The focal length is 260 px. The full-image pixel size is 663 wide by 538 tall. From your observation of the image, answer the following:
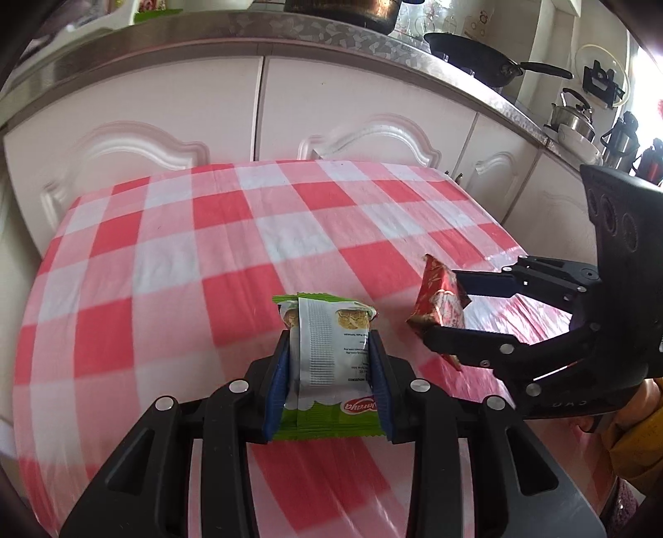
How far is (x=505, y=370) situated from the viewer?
0.095 metres

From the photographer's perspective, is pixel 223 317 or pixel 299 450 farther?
pixel 223 317

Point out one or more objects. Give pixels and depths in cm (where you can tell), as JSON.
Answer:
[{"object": "steel counter", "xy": [373, 37]}, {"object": "pan", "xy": [468, 57]}, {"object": "red wrapper", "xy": [436, 299], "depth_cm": 14.1}]

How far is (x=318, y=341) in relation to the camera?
0.104 metres

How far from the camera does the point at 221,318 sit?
147 mm

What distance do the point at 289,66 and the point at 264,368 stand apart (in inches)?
12.38

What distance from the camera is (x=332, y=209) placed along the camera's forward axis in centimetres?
25.2

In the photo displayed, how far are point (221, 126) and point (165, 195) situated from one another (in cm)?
10.9

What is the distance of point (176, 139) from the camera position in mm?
234

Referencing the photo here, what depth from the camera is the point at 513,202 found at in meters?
0.685

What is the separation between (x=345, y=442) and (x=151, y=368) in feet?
0.382

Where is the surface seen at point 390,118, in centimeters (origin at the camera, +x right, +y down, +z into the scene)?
(8.7, -23.9, 33.5)

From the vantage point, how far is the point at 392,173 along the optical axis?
1.169 feet

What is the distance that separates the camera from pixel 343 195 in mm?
275

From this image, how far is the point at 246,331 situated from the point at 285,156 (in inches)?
10.37

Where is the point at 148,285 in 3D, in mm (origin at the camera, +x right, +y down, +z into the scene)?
(-132, 9, 148)

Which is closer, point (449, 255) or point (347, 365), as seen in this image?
point (347, 365)

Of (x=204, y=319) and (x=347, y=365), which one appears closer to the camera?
(x=347, y=365)
